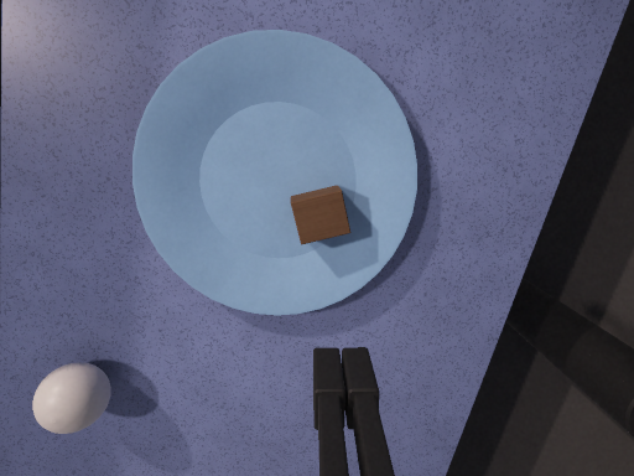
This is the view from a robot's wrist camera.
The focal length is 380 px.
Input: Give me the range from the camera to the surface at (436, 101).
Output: Approximately 0.360 metres.
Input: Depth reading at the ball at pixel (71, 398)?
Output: Approximately 0.358 metres.
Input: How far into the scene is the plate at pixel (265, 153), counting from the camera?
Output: Approximately 0.360 metres.
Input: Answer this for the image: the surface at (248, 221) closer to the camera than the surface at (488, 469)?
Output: Yes.
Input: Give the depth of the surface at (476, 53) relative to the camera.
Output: Approximately 0.351 metres.
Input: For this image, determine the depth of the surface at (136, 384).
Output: Approximately 0.424 metres.
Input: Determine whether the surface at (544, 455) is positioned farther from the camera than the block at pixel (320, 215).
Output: Yes.
